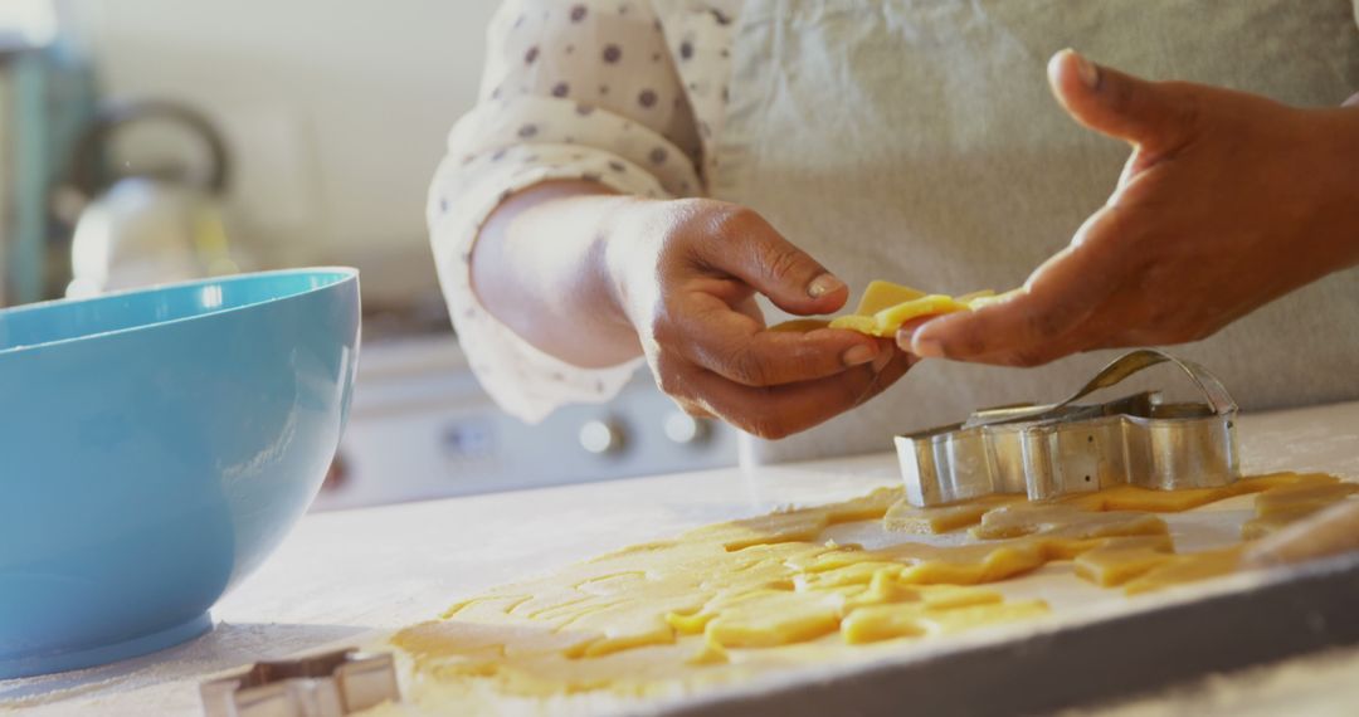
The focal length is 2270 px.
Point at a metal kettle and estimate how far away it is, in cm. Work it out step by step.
Pixel: (145, 208)
Endpoints: (123, 288), (173, 103)
Apparent span = sqrt((173 - 123)**2 + (288 - 103)**2) = 192 px
Real span ~ 15.4 cm
Depth = focal length * real span / apparent span = 2270 * 15.4 / 192 = 182.1 cm
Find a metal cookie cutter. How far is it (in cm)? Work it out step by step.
Pixel: (1081, 442)
Endpoints: (901, 468), (1233, 423)
Apparent span = sqrt((1233 - 901)**2 + (468 - 423)**2) = 335 px
Real span ~ 11.8 cm
Depth = focal length * real span / apparent span = 2270 * 11.8 / 335 = 80.0 cm
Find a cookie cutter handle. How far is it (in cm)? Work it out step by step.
Pixel: (1118, 376)
Endpoints: (973, 414), (1216, 376)
Apparent span = sqrt((1216 - 973)**2 + (414 - 376)**2) = 246 px
Real span ~ 8.7 cm
Depth = focal length * real span / apparent span = 2270 * 8.7 / 246 = 80.3 cm
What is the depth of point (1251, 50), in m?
0.985
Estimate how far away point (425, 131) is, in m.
1.969
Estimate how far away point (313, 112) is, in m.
1.988
